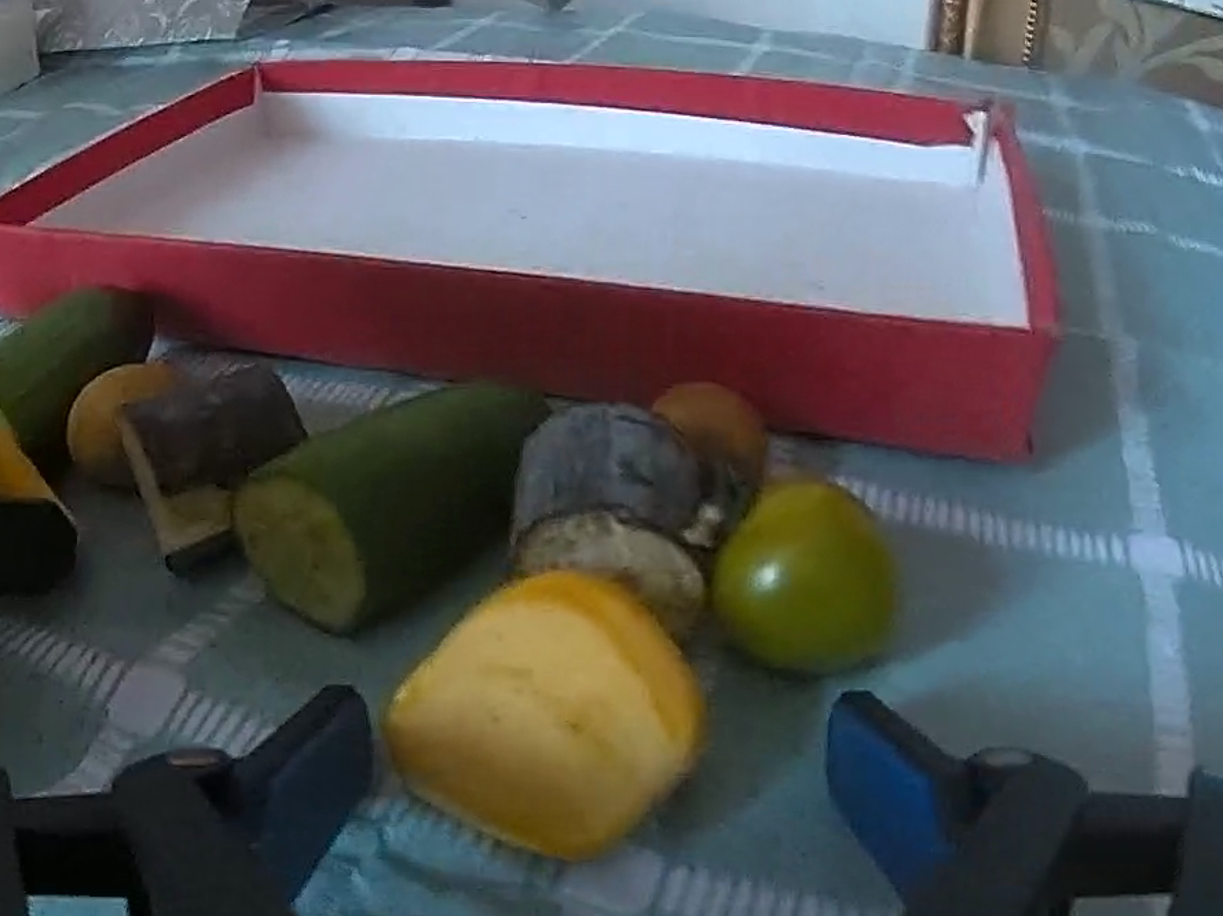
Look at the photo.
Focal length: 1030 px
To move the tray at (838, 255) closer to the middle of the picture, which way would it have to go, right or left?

Left

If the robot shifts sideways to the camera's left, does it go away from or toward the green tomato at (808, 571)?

Away from

